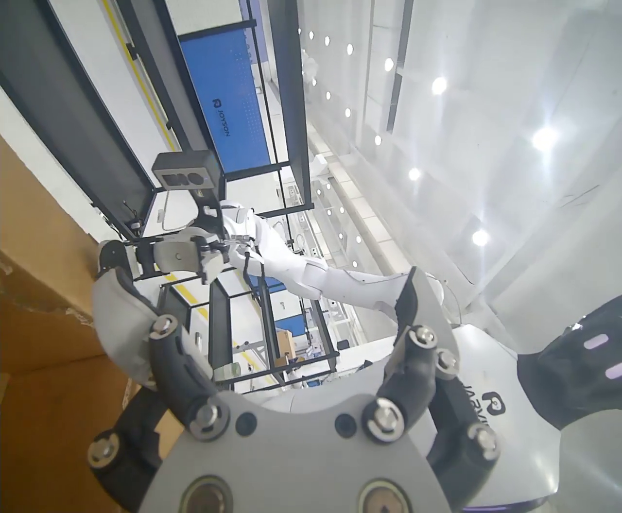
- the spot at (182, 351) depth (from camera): 7 centimeters
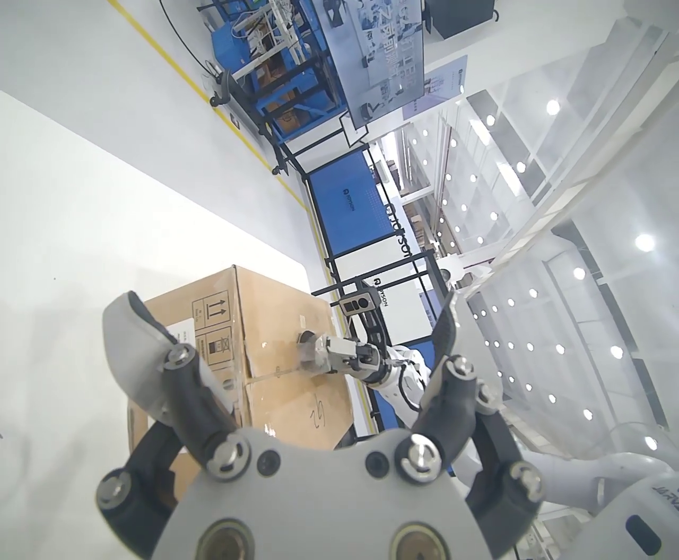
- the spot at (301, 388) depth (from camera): 32 centimeters
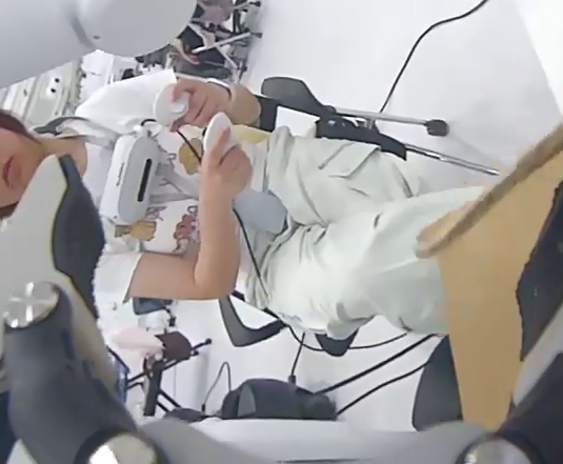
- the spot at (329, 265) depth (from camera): 75 centimeters
